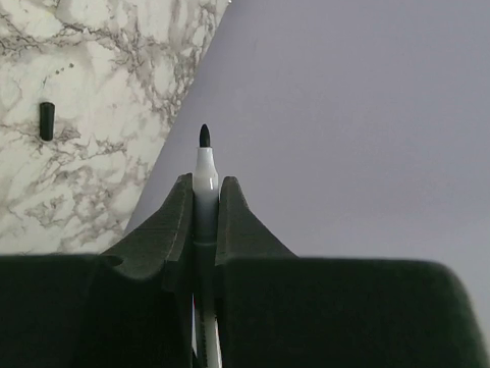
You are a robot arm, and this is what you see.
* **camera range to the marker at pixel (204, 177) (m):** 0.127
